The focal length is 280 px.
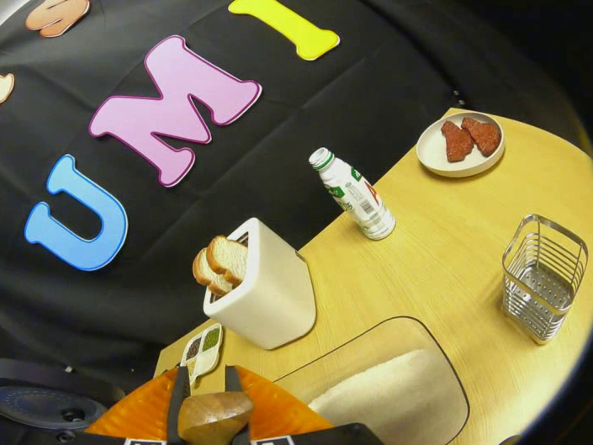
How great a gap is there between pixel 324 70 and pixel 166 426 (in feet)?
2.507

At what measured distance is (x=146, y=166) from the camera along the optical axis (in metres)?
0.569

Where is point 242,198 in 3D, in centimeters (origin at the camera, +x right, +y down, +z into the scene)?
(-12.9, -6.8, 65.0)

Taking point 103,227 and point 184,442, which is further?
point 103,227

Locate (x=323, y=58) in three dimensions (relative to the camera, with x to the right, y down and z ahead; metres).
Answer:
(0.115, -0.478, 0.590)

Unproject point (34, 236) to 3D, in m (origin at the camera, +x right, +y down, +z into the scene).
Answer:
(-0.733, 0.028, 0.501)

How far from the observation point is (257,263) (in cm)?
38.2

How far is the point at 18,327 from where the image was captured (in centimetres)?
44.1

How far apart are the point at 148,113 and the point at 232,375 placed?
25.48 inches

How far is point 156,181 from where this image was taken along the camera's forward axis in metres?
0.586

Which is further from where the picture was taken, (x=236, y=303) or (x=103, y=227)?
(x=103, y=227)

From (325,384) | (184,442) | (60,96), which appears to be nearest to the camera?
(184,442)

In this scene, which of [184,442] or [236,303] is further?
[236,303]

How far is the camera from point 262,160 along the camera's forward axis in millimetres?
632

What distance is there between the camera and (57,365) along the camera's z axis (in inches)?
19.55

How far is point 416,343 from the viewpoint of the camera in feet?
0.969

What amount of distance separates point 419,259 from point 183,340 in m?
0.632

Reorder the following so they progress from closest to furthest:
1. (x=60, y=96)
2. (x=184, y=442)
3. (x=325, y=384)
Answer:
(x=184, y=442) < (x=325, y=384) < (x=60, y=96)

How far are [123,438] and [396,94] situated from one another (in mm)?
871

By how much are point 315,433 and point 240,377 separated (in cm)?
5.9

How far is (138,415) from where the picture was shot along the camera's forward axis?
0.065 metres

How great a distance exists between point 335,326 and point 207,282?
22.2 cm

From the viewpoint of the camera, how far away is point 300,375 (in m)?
0.357
